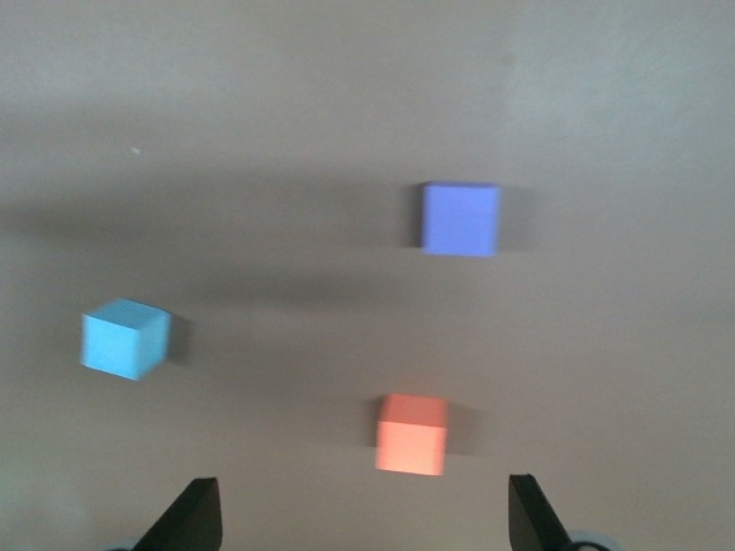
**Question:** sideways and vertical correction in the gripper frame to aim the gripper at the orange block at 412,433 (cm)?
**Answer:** 3.0 centimeters right / 11.4 centimeters down

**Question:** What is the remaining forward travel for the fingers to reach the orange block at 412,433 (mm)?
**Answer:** ~338 millimeters

